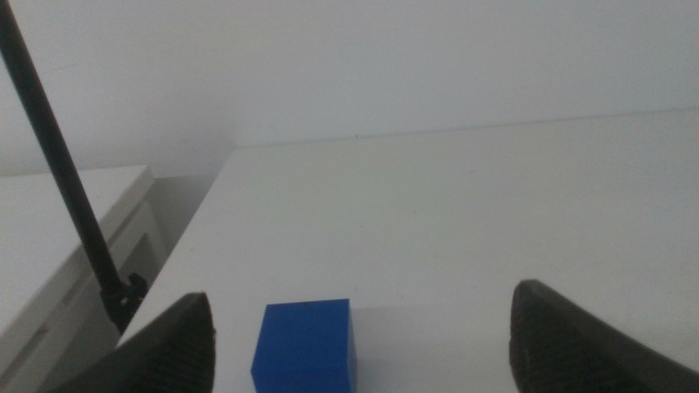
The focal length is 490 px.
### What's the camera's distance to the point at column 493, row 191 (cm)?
48.2cm

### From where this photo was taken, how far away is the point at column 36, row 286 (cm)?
43.0cm

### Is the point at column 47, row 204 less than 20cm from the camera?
no

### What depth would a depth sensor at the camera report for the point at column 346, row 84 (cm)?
60.0cm

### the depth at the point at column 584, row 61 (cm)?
57.0cm

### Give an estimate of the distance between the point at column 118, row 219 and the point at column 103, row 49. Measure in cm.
21.0cm

